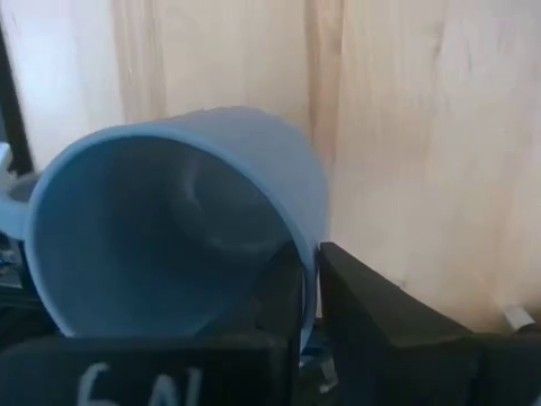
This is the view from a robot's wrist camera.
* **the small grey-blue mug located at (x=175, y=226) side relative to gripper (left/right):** Left
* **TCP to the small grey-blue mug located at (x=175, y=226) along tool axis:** 4.6 cm
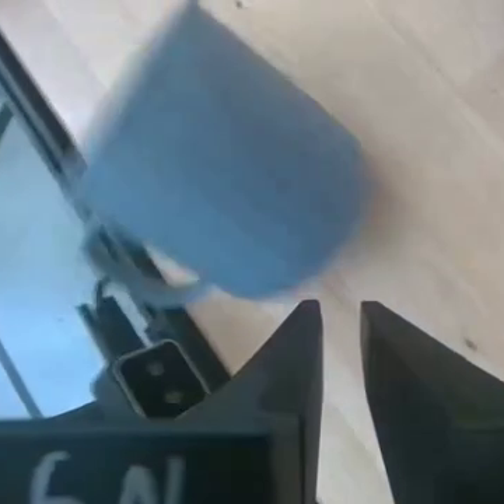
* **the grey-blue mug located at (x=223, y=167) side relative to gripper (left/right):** Left
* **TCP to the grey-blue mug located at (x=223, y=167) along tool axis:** 4.8 cm
